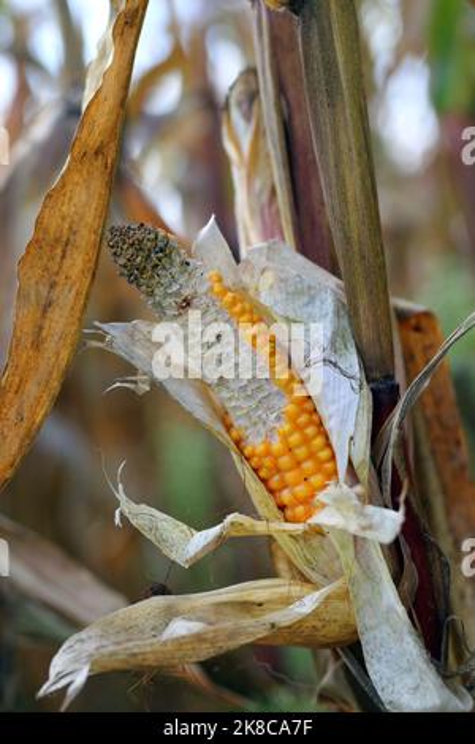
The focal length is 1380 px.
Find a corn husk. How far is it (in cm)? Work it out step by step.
Location: (200, 630)
Edge pixels: (54, 659), (345, 602)
Span in pixels = sqrt((345 - 54)**2 + (659 - 602)**2) = 297 px
Real span ~ 15.0 cm
Depth = focal length * real span / span in pixels = 1380 * 15.0 / 297 = 69.7 cm
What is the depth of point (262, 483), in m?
0.72
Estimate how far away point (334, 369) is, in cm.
71.4
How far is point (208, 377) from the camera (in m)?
0.73
